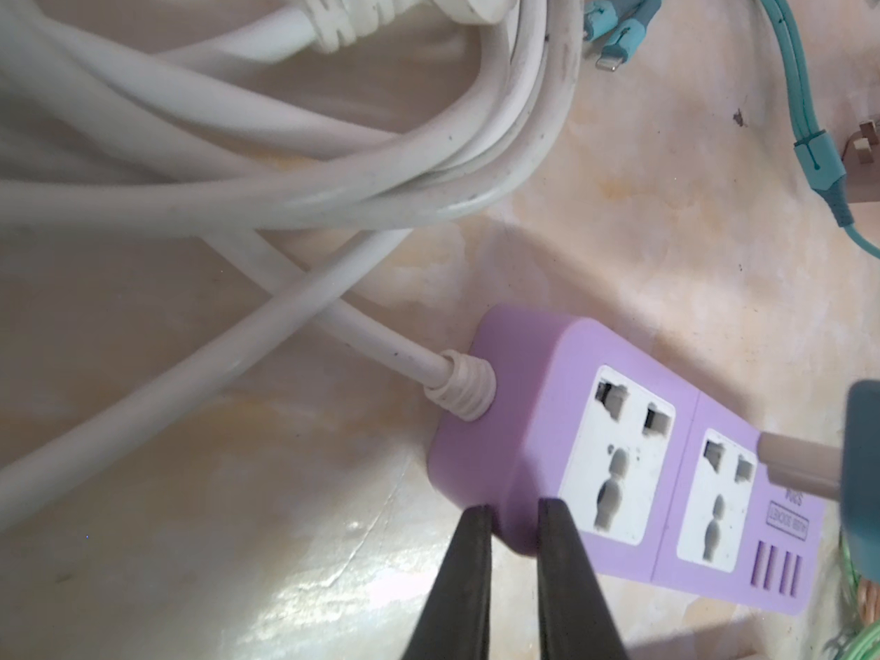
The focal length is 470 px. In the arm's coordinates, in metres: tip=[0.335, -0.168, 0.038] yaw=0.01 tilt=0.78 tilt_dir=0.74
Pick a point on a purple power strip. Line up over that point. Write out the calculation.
Purple power strip: at (500, 463)
Going straight down, the gripper lands at: (506, 534)
Error right in the image ≈ 0.000 m
Error up in the image ≈ 0.012 m
Image right, in the arm's axes = (cos(yaw), sin(yaw)) = (cos(0.01), sin(0.01)) = (1.000, 0.010)
Image up, in the arm's axes = (-sin(yaw), cos(yaw)) = (-0.010, 1.000)
Move = error right × image right + error up × image up = 0.000 × (1.000, 0.010) + 0.012 × (-0.010, 1.000) = (0.000, 0.012) m
Goal = tip + move = (0.335, -0.168) + (0.000, 0.012) = (0.335, -0.156) m
Length of the move = √(0.000² + 0.012²) = 0.012 m
Lined up before the move (within 0.02 m)? 0.012 < 0.02, so yes
